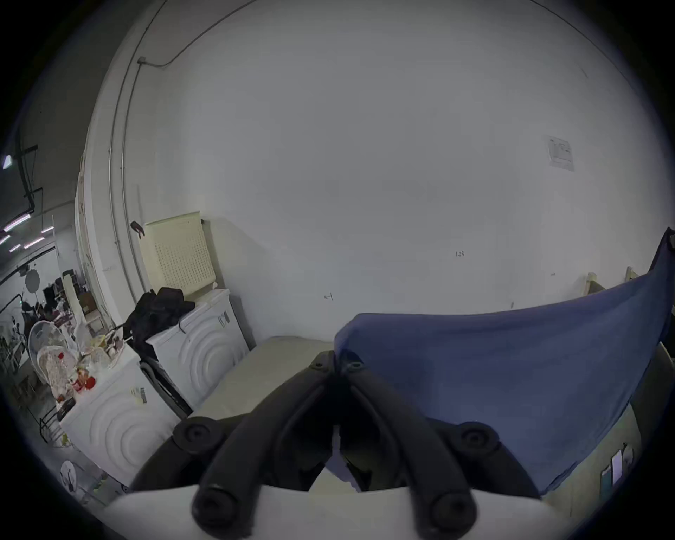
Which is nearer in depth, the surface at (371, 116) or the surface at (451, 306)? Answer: The surface at (371, 116)
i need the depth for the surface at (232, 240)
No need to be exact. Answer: Around 109 cm
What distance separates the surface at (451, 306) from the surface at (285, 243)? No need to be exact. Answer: Around 89 cm
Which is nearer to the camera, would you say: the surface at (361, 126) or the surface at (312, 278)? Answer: The surface at (361, 126)
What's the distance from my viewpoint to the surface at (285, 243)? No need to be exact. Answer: Around 99 cm
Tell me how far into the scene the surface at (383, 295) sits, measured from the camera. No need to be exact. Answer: Around 94 cm
